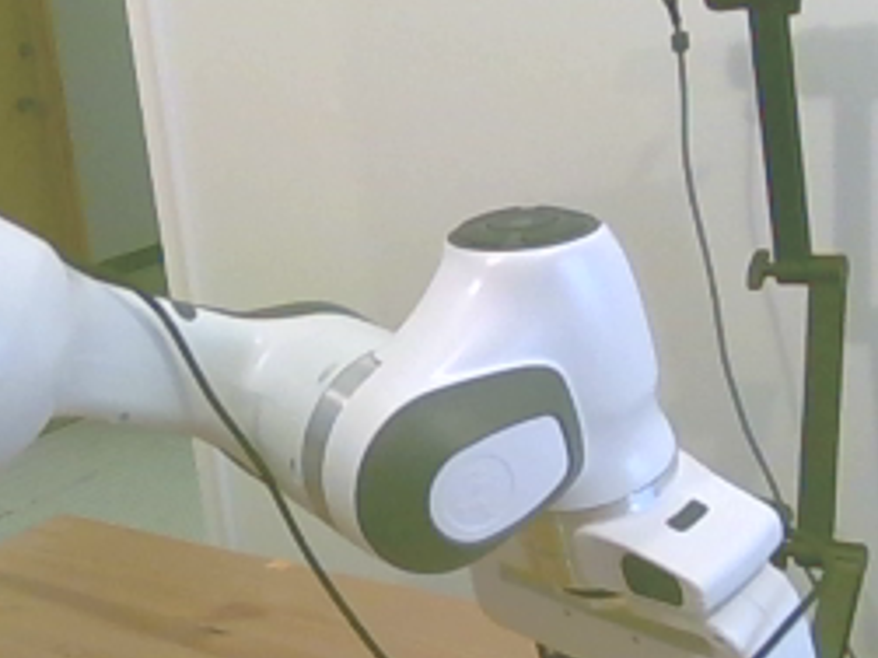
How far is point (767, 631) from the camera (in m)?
0.610
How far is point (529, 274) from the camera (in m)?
0.584
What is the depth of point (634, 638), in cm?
67.7
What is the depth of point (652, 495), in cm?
63.0
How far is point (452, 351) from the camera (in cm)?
57.9
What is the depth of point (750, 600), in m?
0.614
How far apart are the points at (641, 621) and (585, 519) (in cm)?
7.5
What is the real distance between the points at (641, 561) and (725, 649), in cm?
5.6
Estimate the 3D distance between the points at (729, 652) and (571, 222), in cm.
20.5
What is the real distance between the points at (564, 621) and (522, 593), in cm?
2.9
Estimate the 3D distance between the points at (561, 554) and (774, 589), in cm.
9.4
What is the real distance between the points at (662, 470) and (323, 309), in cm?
17.8
